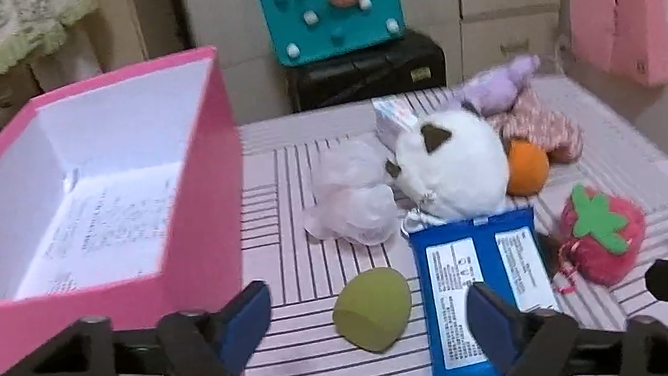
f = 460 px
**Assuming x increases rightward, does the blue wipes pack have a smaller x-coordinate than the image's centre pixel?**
no

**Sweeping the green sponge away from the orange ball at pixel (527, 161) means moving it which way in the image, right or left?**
left

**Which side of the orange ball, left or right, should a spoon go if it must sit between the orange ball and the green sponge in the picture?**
left

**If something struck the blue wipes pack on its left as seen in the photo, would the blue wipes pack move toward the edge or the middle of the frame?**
the edge

